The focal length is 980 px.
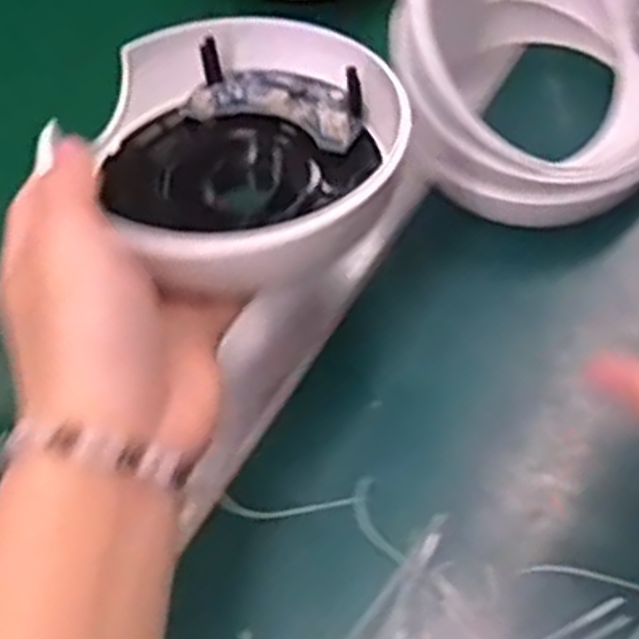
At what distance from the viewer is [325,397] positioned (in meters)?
0.379

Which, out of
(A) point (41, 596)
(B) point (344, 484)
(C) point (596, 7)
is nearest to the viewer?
(A) point (41, 596)

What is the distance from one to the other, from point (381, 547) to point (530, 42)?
244mm

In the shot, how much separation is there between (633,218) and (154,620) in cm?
24.0

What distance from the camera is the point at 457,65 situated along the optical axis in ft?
1.508

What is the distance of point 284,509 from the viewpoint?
355 millimetres

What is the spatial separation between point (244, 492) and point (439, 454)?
74 millimetres

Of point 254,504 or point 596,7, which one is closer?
point 254,504

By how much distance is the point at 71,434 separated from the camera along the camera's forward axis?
0.243 m

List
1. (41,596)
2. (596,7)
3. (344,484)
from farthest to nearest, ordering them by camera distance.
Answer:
(596,7)
(344,484)
(41,596)

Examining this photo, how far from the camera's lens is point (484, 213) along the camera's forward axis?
402 millimetres

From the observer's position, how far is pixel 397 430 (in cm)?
36.6

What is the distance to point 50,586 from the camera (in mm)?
235

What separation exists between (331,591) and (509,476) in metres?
0.076

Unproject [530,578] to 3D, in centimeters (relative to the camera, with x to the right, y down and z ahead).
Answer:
(7.3, 9.0, 33.3)

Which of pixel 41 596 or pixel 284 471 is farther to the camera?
pixel 284 471

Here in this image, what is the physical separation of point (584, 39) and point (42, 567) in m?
0.325

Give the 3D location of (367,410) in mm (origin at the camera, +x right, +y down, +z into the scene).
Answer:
(18, 35, 372)

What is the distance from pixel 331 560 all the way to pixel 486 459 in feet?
0.222

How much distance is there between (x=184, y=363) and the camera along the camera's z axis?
0.282 metres

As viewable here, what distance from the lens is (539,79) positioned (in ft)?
1.487

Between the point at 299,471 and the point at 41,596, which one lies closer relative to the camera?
the point at 41,596

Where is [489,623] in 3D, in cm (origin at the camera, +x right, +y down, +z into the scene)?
(5.8, 10.3, 32.5)
